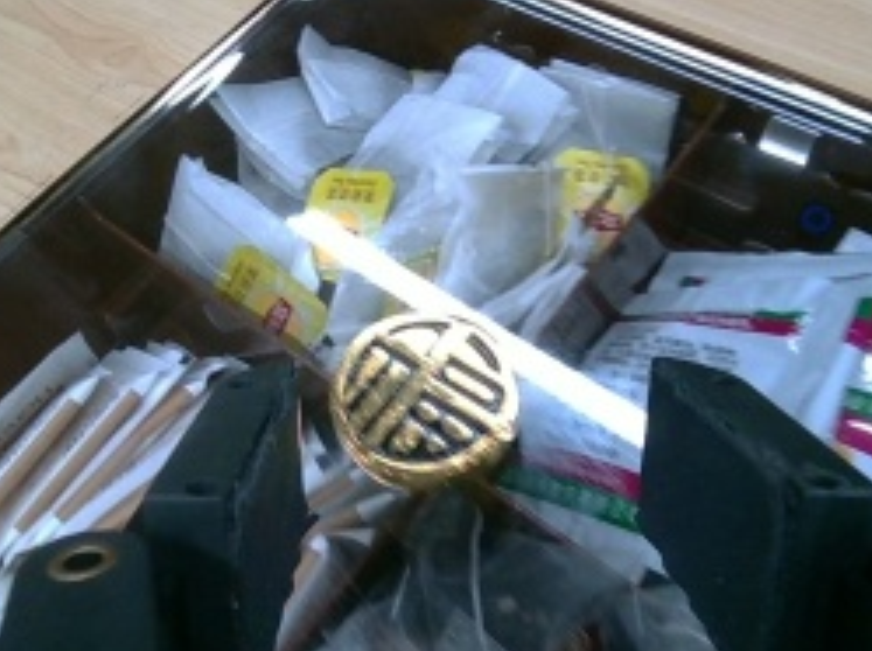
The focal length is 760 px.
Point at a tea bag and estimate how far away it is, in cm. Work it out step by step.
Location: (355, 82)
Edges: (302, 67), (388, 106)
Apparent span = √((388 − 302)² + (106 − 67)²) = 94 px
Physical span ≈ 2.9 cm
Depth = focal length × physical span / apparent span = 760 × 2.9 / 94 = 23.4 cm
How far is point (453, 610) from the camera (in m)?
0.141
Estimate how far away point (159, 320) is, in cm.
22.0
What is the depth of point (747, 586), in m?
0.077
